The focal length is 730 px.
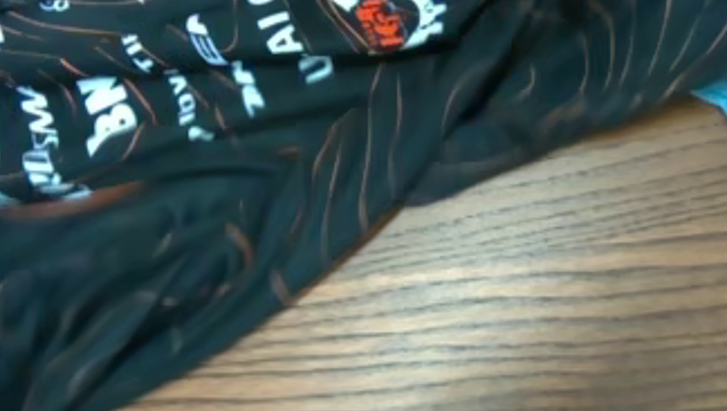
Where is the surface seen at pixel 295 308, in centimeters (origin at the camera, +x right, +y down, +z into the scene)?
(-2.6, 4.1, 29.4)

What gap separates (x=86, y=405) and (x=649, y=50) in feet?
0.854

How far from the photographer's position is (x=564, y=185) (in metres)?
0.281

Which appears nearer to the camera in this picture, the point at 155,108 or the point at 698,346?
the point at 698,346

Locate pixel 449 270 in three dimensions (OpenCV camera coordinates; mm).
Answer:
(34, 26, 284)

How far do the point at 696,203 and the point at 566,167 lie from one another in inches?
2.07

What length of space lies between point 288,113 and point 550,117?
0.104 m

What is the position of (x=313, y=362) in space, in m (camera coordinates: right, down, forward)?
(-0.019, 0.062, 0.289)

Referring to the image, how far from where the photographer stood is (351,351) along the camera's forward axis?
28.7 cm

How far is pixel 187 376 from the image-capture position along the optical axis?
0.977ft

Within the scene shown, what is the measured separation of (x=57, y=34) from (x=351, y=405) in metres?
0.183

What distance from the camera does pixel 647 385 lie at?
0.859 ft

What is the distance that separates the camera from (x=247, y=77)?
0.995 feet

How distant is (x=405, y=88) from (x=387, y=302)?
0.085 m

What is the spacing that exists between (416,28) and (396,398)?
144mm

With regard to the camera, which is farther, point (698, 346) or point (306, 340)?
point (306, 340)

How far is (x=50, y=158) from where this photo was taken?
0.309 m

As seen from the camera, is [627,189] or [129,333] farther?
[129,333]

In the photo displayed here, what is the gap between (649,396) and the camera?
0.261 metres

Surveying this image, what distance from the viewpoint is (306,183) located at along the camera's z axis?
0.299 m

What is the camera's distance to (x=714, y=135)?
273 mm
